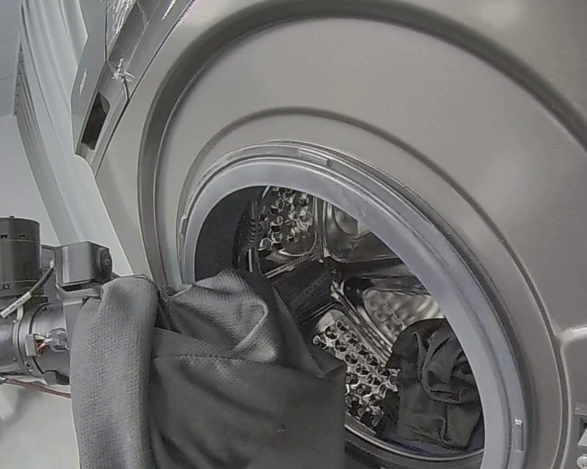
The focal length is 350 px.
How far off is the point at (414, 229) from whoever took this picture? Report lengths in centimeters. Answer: 15.2 centimeters
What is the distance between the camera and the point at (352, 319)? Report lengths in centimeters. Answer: 60.1 centimeters
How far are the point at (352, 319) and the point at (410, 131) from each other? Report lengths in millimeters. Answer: 498 millimeters
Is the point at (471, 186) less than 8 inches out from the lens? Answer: Yes
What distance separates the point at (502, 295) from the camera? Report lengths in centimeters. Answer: 13.0 centimeters
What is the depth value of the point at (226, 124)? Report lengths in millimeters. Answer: 234 millimeters
